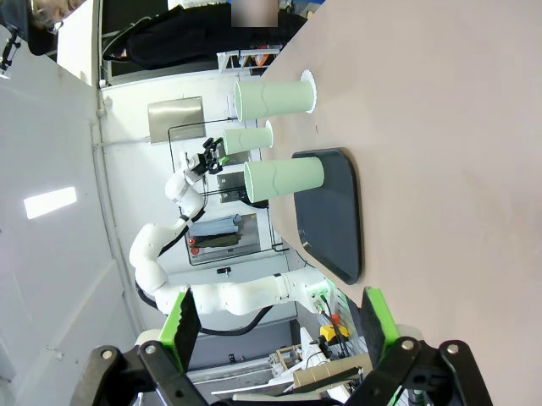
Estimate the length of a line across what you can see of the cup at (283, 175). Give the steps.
Physical span ≈ 7.1 cm
Edge pixels: (281, 160), (287, 194)
Span in the image = √((287 − 281)² + (194 − 160)²) = 35 px
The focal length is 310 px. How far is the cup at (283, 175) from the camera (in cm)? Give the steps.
Depth = focal length × physical span ÷ span in the image = 310 × 7.1 ÷ 35 = 62.9 cm
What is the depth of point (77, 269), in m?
2.723
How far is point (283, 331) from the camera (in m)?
5.163
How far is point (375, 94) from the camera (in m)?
0.408
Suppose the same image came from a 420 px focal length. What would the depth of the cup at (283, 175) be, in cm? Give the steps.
Depth = focal length × physical span ÷ span in the image = 420 × 7.1 ÷ 35 = 85.2 cm
